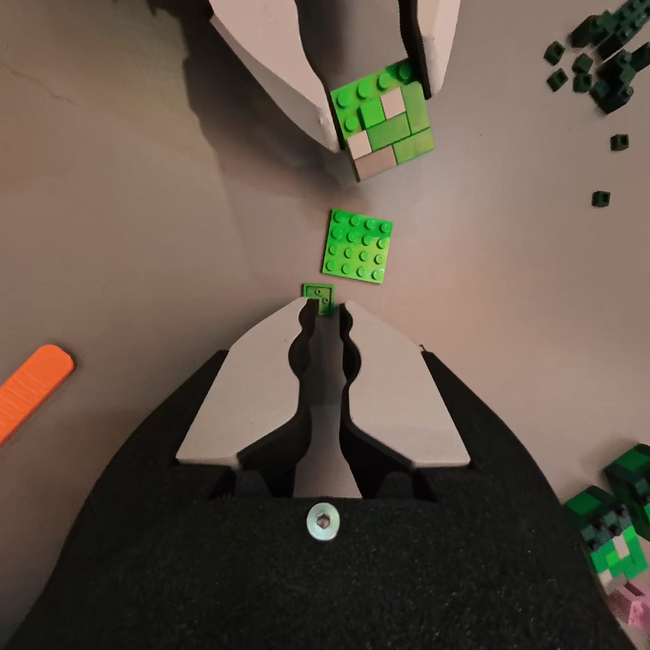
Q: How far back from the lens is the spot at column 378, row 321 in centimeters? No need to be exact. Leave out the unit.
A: 11
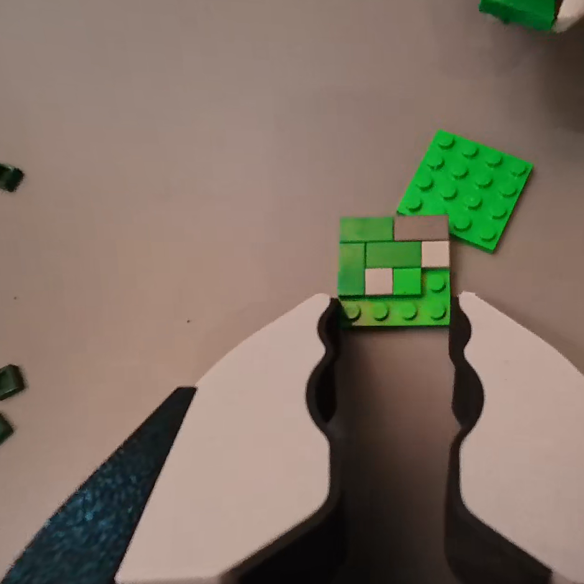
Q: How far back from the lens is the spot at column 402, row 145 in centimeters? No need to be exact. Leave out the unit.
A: 16
